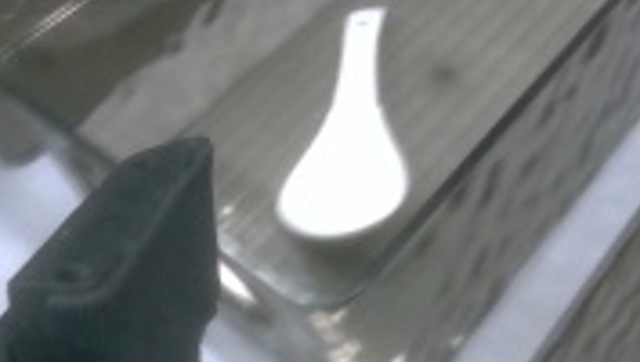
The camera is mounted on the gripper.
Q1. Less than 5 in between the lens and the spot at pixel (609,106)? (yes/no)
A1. No

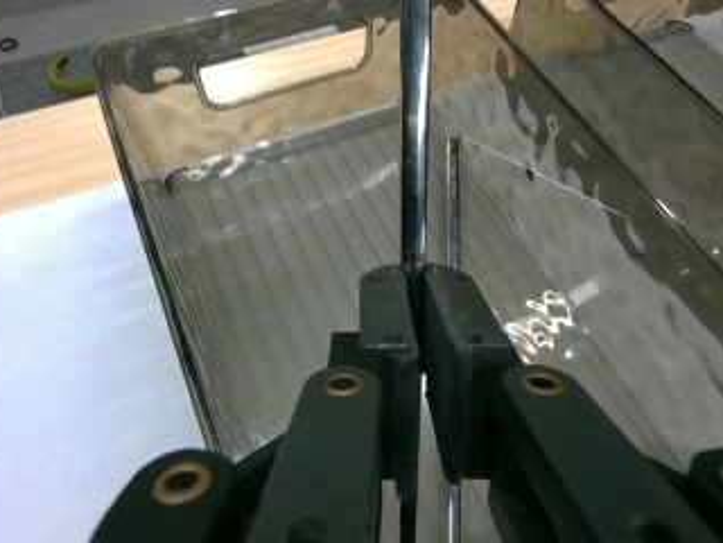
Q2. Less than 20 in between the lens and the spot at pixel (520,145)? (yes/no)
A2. Yes

